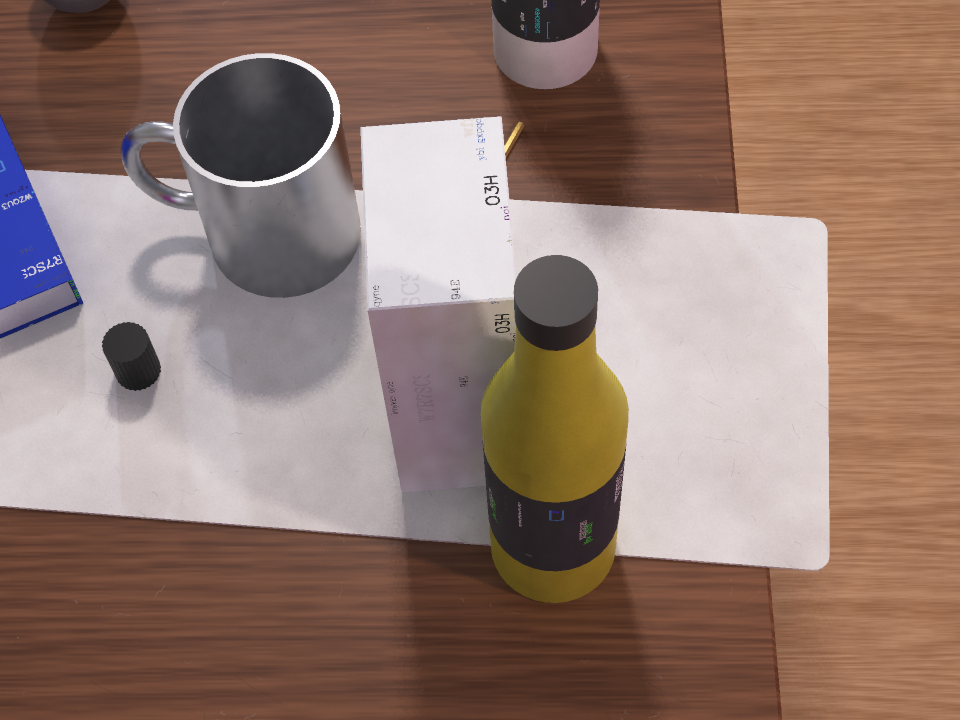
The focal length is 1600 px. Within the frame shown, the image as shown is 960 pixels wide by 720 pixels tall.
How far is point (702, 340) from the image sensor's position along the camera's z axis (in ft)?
2.69

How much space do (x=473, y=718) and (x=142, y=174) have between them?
32.5 centimetres

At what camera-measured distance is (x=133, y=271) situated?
0.85 metres

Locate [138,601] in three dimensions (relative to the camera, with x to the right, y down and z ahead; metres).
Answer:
(-0.163, 0.115, 0.763)

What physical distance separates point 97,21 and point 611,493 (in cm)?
46.5

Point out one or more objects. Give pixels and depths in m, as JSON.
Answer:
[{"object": "cap", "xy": [131, 356], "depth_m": 0.793}, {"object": "mug", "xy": [254, 143], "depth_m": 0.850}]

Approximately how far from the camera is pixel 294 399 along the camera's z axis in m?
0.81

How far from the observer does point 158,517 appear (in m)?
0.78

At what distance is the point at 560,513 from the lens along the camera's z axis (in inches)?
26.10

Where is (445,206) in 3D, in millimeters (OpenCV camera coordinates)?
(-14, -63, 656)

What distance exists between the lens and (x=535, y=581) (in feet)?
2.41

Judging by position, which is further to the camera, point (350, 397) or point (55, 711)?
point (350, 397)

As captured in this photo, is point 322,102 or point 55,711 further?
point 322,102

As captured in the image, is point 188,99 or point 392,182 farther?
point 188,99

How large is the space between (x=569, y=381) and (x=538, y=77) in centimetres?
34.5

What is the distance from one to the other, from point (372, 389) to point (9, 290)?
0.636 feet

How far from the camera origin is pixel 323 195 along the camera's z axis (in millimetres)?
785

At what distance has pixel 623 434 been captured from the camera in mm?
641
